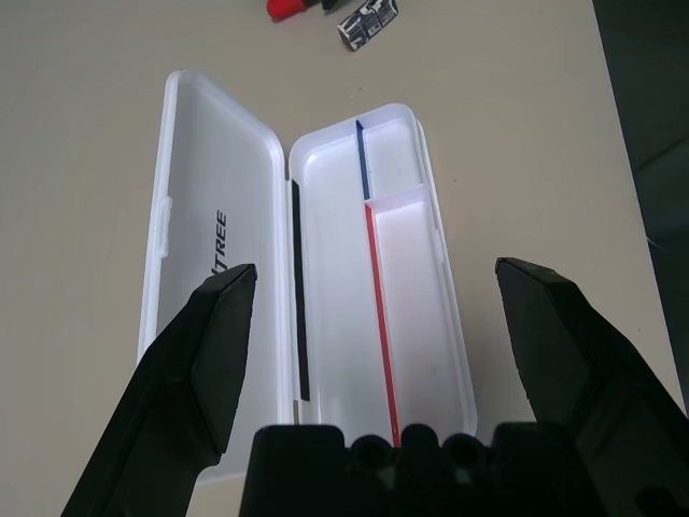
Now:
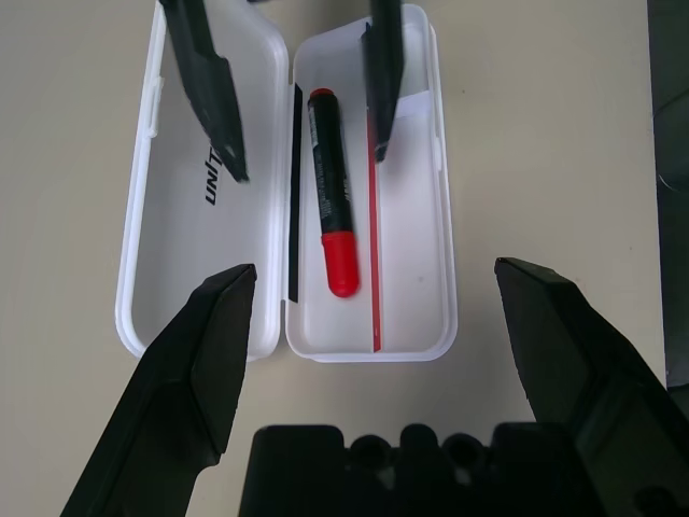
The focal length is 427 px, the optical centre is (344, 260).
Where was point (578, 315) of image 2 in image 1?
on the gripper
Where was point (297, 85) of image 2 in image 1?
[294, 180]
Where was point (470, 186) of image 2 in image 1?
[473, 275]
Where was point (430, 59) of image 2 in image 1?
[421, 154]
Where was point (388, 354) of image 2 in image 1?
hidden
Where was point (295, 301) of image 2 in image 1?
[307, 399]
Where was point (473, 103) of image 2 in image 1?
[466, 194]
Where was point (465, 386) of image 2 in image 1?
hidden
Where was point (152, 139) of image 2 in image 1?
[165, 259]
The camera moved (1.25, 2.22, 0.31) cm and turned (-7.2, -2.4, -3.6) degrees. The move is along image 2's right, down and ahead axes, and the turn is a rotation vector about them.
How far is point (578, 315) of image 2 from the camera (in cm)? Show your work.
Same point in image 1: it moves with the camera, so can't triangulate
Estimated depth ≈ 8.6 cm
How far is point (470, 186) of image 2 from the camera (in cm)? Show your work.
Same point in image 1: (473, 275)
Lens distortion: small
Corrected for the turn = (473, 275) rotated by (7.2, 2.4, 3.6) degrees = (494, 230)
Shift in y = 230 - 186 = 44 px
Pixels from centre = 230 - 260 = -30 px
Depth = (focal length × move down - pixels from centre × move ahead) / shift = (427 × 2.22 - (-30) × 0.31) / 44 = (947.94 - (-9.3)) / 44 = 957.24 / 44 = 21.8 cm
